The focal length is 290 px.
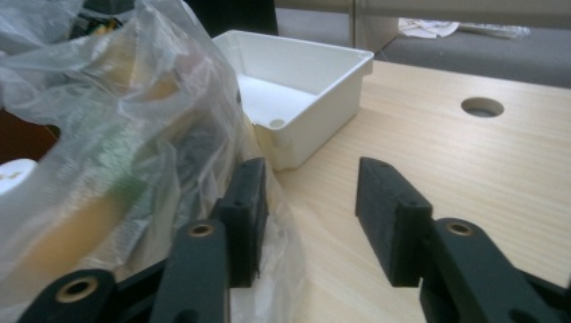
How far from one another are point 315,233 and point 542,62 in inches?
78.26

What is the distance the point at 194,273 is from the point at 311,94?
45.2cm

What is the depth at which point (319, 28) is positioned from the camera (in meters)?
2.35

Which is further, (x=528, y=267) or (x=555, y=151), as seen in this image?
(x=555, y=151)

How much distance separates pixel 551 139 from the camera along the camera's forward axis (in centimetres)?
33.5

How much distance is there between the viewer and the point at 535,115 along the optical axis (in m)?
0.37

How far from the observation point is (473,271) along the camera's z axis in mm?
54

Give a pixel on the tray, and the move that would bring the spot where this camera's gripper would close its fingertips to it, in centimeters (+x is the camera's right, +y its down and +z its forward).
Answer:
(317, 74), offset (4.1, -14.2, 34.3)

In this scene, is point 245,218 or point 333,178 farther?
point 333,178

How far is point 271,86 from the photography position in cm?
52.5

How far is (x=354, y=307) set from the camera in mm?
238

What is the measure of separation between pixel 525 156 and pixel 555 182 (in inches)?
1.55

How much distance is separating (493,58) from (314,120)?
1.89 m

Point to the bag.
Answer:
[101, 128]

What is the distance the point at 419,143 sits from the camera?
363 millimetres

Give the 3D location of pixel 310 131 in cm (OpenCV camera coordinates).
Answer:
(2.9, -3.5, 33.4)

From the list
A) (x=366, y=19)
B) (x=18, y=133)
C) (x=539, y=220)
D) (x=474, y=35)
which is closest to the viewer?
(x=18, y=133)

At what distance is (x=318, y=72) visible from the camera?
0.45 metres

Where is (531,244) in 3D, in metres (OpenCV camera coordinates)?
(0.215, 0.072, 0.253)
